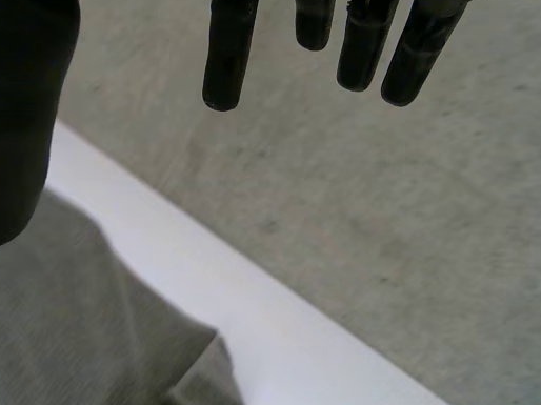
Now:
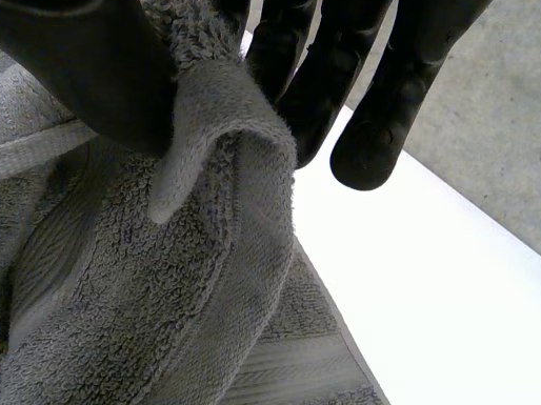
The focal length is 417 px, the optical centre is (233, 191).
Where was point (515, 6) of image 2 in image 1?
[345, 166]
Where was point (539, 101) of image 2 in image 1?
[372, 238]
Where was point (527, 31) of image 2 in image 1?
[356, 185]
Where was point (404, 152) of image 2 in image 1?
[276, 281]
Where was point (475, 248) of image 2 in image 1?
[342, 371]
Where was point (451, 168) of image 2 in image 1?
[315, 293]
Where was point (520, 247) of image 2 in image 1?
[377, 360]
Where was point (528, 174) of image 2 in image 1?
[374, 296]
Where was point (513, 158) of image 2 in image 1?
[361, 283]
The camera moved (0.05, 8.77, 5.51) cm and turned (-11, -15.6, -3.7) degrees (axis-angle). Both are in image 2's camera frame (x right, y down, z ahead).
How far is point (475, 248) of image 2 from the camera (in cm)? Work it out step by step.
Same point in image 1: (342, 371)
Lens distortion: small
With the camera's turn undone = (342, 371) rotated by (11, 15.6, 3.7) degrees = (453, 307)
Shift in y = 307 - 248 = 59 px
Pixels from centre = 307 - 191 = 116 px
Depth = (focal length * move down - pixels from centre * move ahead) / shift = (417 * 8.77 - 116 * 5.51) / 59 = (3657.09 - 639.16) / 59 = 3017.93 / 59 = 51.2 cm
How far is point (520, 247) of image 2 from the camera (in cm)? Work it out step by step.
Same point in image 1: (377, 360)
Lens distortion: small
With the camera's turn undone = (377, 360) rotated by (11, 15.6, 3.7) degrees = (496, 302)
Shift in y = 302 - 247 = 55 px
Pixels from centre = 302 - 191 = 111 px
Depth = (focal length * move down - pixels from centre * move ahead) / shift = (417 * 8.77 - 111 * 5.51) / 55 = (3657.09 - 611.61) / 55 = 3045.48 / 55 = 55.4 cm
